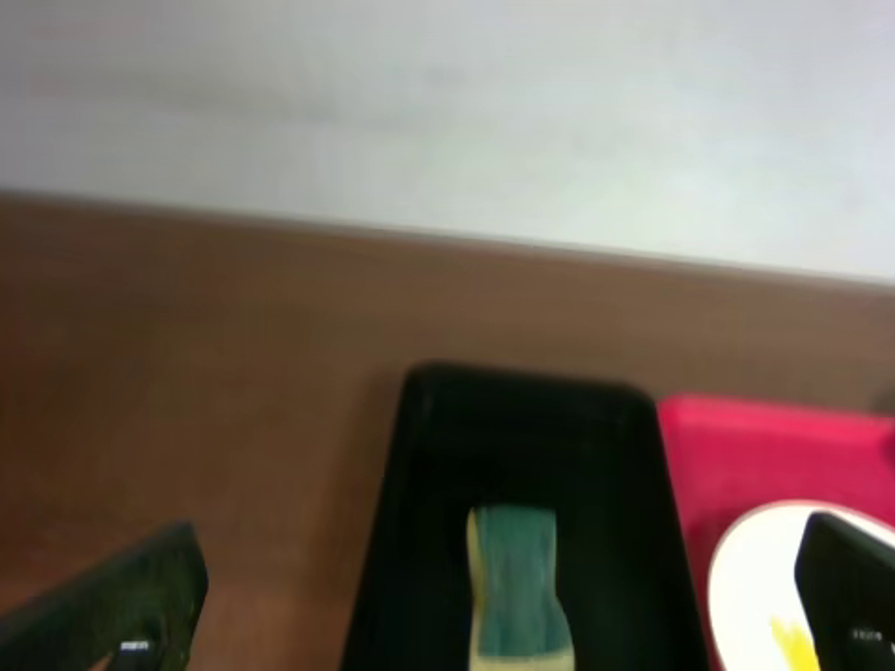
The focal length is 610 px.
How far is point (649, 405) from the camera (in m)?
0.448
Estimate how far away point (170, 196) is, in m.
0.648
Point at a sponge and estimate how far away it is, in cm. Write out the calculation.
Position in the image: (523, 627)
Endpoints: (472, 589), (554, 587)
Size in the image = sqrt((554 - 472)^2 + (589 - 587)^2) = 82 px
Real size ≈ 4.7 cm
Depth = focal length * real size / size in the image = 610 * 4.7 / 82 = 35.0 cm
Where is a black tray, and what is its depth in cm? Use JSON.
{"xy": [509, 438], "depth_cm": 45.6}
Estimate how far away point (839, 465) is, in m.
0.481
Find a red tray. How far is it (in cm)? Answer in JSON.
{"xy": [757, 453], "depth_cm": 47.9}
